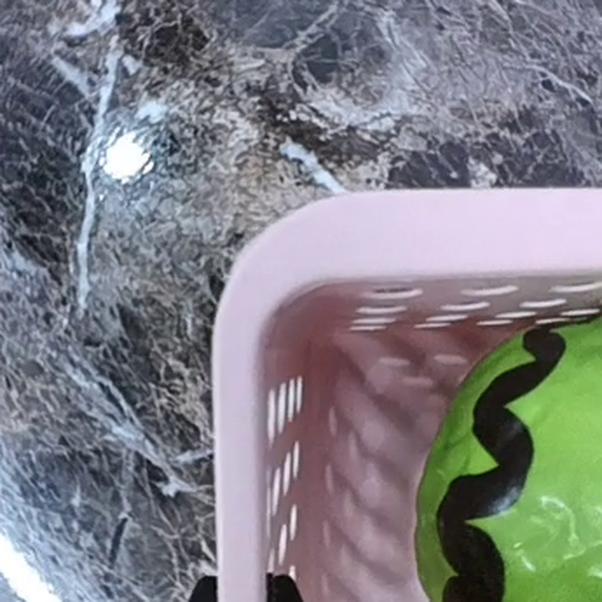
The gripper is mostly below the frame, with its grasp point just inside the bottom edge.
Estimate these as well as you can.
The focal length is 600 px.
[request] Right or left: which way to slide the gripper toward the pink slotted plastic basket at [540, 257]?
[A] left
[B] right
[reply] B
